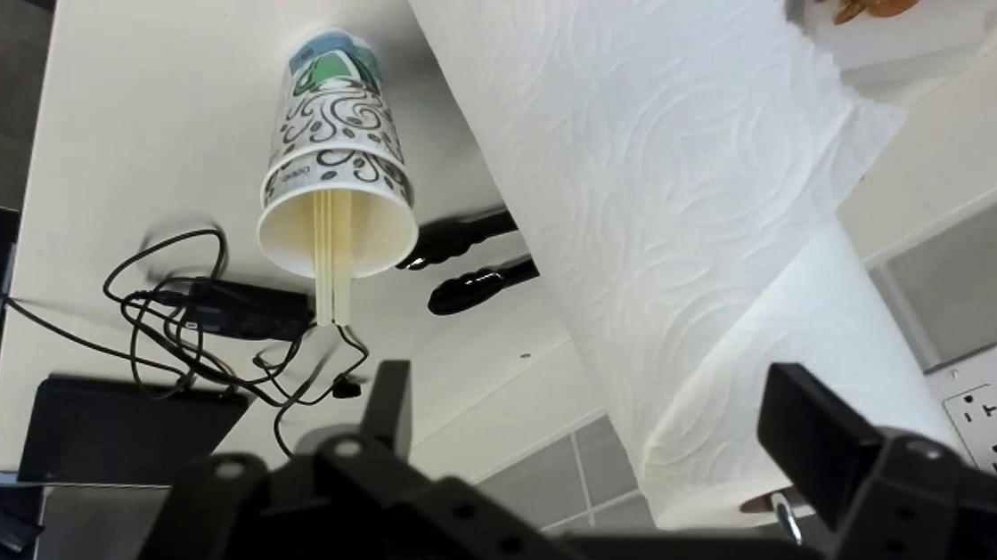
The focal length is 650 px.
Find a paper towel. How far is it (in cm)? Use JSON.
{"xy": [679, 139], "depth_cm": 22.2}
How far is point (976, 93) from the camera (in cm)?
50.8
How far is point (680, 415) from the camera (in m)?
0.22
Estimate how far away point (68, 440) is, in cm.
85.3
